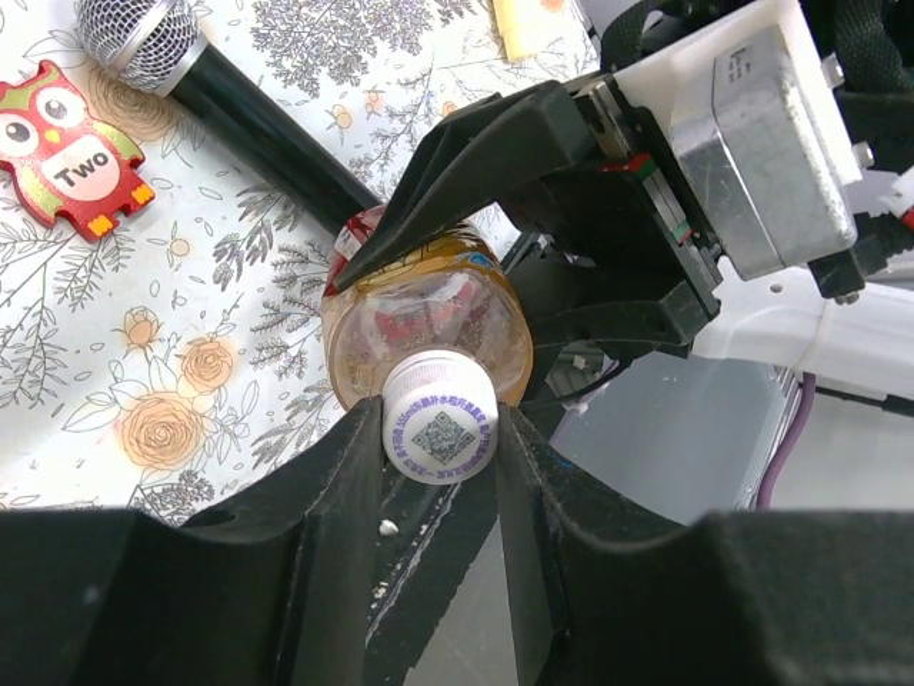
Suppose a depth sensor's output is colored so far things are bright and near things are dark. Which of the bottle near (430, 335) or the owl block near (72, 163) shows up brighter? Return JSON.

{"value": "the owl block"}

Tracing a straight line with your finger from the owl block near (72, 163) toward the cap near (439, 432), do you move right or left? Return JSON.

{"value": "right"}

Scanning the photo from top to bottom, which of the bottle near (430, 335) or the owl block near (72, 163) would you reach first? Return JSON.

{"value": "the owl block"}

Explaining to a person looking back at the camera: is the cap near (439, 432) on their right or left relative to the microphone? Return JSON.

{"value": "left"}

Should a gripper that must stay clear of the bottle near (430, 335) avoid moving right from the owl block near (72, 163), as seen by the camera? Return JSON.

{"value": "yes"}

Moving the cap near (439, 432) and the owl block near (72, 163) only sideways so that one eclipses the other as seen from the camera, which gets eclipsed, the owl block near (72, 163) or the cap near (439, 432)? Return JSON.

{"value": "the owl block"}

